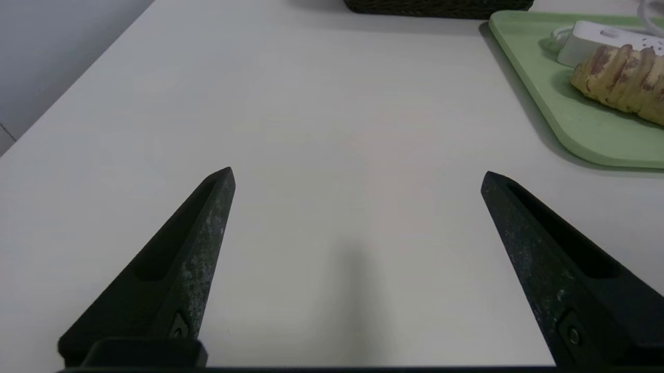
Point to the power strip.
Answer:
[597, 38]

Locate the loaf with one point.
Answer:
(622, 77)

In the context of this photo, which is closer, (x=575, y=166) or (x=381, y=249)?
(x=381, y=249)

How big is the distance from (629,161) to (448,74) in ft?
0.538

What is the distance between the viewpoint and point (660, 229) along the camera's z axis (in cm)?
21.3

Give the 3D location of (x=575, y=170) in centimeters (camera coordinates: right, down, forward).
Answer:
(18.2, -1.3, 24.7)

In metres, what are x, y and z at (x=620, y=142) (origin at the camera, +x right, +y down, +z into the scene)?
(0.234, -0.038, 0.267)

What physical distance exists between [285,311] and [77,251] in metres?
0.127

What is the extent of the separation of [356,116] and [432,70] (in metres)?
0.112

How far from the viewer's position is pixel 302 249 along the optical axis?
0.646 feet

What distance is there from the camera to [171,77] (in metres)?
0.313

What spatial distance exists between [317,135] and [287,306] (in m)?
0.137

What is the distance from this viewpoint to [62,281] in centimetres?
17.9

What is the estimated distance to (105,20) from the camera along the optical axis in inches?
14.68

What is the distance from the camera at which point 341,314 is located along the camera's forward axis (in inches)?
6.79

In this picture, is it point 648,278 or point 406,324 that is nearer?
point 406,324

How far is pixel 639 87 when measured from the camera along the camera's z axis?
273 millimetres

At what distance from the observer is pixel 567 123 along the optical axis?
0.282 meters
